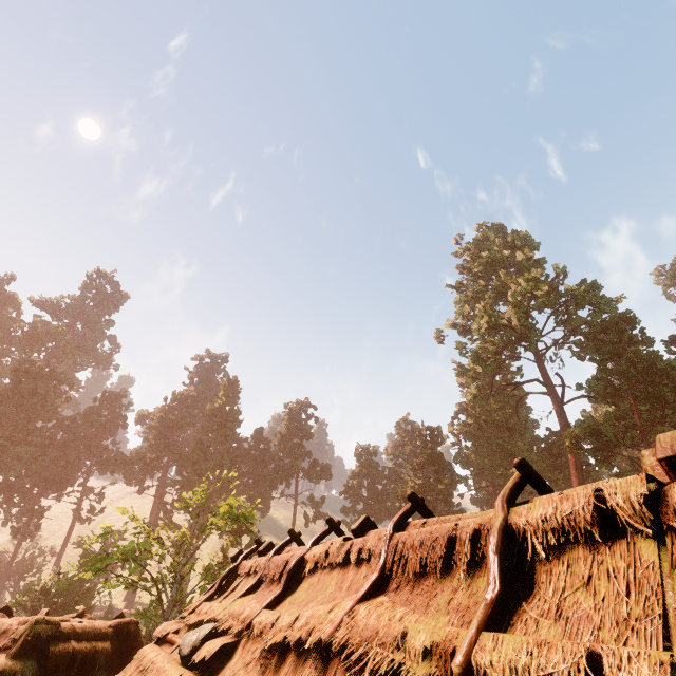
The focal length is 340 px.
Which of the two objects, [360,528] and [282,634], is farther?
[360,528]

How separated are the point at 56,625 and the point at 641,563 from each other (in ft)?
43.1

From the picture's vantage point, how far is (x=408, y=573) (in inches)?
144

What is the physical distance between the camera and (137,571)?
45250 mm

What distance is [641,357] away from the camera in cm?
2909

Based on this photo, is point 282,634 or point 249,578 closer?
point 282,634

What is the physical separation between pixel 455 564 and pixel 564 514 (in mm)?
1212

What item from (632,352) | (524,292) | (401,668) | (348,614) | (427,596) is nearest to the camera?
(401,668)

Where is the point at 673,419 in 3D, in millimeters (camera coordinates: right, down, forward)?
(25642, 6259, 25844)

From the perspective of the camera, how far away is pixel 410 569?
3.55 metres

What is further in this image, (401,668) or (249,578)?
(249,578)

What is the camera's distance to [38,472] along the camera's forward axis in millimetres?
43094

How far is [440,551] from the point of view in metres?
3.38

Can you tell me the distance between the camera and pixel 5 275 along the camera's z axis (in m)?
71.0

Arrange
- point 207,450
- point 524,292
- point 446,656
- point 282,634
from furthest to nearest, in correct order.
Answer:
point 207,450 → point 524,292 → point 282,634 → point 446,656

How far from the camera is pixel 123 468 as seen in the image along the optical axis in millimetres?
48094

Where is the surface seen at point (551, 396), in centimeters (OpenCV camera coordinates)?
(2318, 635, 3662)

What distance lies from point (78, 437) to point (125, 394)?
8995 millimetres

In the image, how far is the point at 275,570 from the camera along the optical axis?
20.7ft

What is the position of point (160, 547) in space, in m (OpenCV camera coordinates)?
(-11.69, 13.77, 22.20)

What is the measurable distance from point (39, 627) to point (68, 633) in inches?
32.8

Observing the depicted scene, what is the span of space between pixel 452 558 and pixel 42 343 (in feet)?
236

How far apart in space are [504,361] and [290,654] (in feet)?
136
